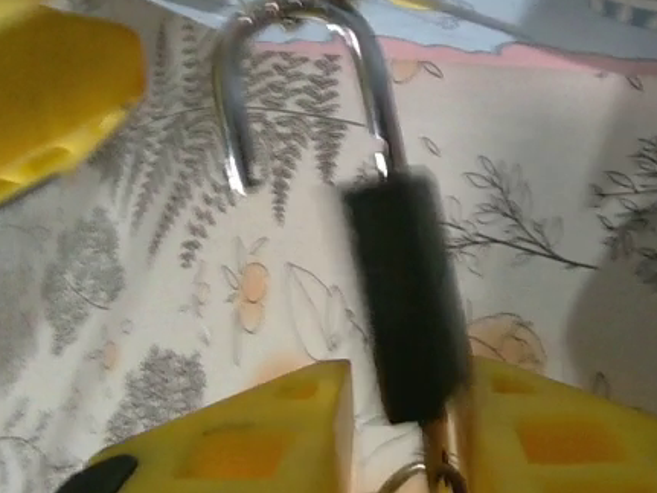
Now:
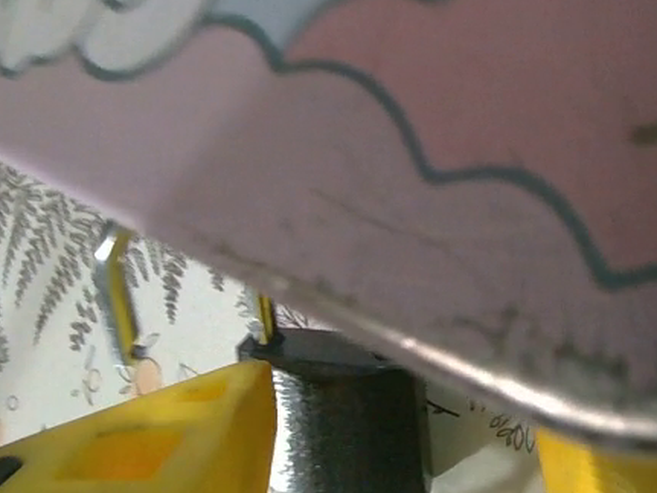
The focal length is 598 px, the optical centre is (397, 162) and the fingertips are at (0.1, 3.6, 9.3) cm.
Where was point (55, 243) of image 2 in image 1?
[170, 171]
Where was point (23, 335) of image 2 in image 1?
[138, 261]
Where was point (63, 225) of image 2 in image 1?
[177, 153]
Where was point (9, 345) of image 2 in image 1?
[125, 273]
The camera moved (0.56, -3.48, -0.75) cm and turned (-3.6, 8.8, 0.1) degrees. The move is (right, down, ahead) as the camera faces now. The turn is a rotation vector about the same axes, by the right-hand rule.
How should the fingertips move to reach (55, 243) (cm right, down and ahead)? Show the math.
Match in image 1: (170, 171)
Lens distortion: small
Without the rotation = (170, 171) rotated by (3.6, -8.8, -0.1) degrees = (57, 133)
Disparity in y = 133 - 243 = -110 px
Pixels from centre = 133 - 162 = -29 px
Depth = (focal length · move down - pixels from centre · move ahead) / disparity = (598 · (-3.48) - (-29) · (-0.75)) / (-110) = (-2081.04 - 21.75) / (-110) = -2102.79 / (-110) = 19.1 cm
Right of the camera ≈ -11.1 cm
Down from the camera ≈ 2.6 cm
From the fingertips = (right, down, depth) - fingertips = (-11.1, 2.6, 19.1) - (0.1, 3.6, 9.3) = (-11.2, -1.0, 9.8) cm
Would the fingertips close on that exact spot? no
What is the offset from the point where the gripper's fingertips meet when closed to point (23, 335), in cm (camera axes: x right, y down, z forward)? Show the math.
Match in image 1: (138, 261)
Lens distortion: small
Without the rotation = (138, 261) rotated by (3.6, -8.8, -0.1) degrees = (23, 230)
Disparity in y = 230 - 335 = -105 px
Pixels from centre = 230 - 162 = 68 px
Depth = (focal length · move down - pixels from centre · move ahead) / disparity = (598 · (-3.48) - 68 · (-0.75)) / (-105) = (-2081.04 - (-51)) / (-105) = -2030.04 / (-105) = 19.3 cm
Right of the camera ≈ -12.3 cm
Down from the camera ≈ 5.6 cm
From the fingertips = (right, down, depth) - fingertips = (-12.3, 5.6, 19.3) - (0.1, 3.6, 9.3) = (-12.4, 2.0, 10.0) cm
Would the fingertips close on that exact spot? no
